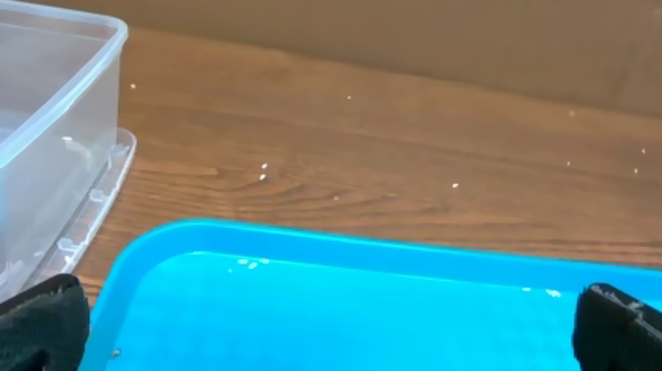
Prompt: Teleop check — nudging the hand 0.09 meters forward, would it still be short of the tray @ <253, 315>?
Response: Yes

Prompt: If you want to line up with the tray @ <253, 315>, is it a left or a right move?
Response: Left

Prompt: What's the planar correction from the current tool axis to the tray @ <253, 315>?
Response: 0.044 meters to the left / 0.150 meters down

